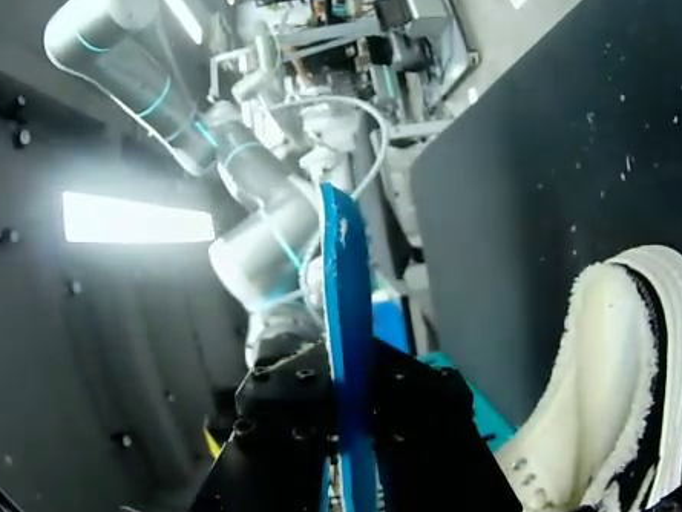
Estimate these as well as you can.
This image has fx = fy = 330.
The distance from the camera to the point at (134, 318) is 2.83 m.
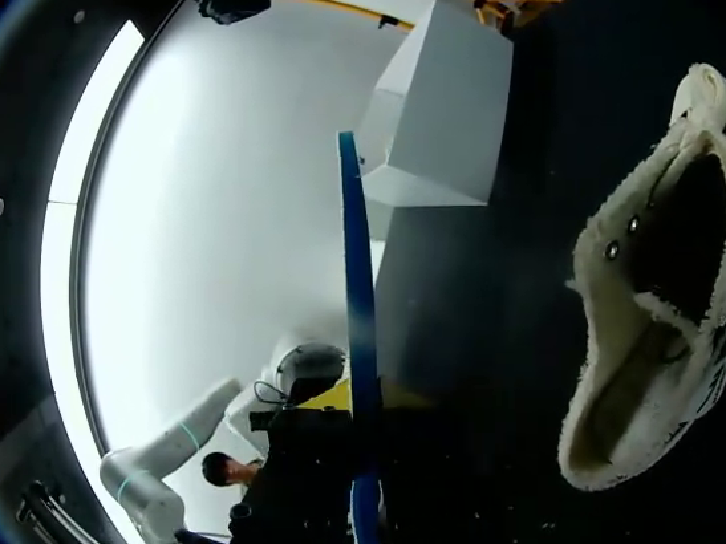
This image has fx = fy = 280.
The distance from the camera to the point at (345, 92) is 1.42 m.
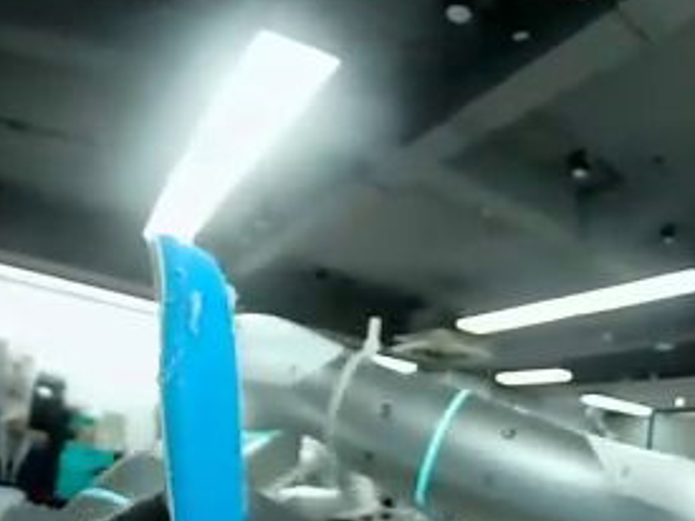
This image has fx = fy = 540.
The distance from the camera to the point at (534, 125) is 2.79 m.
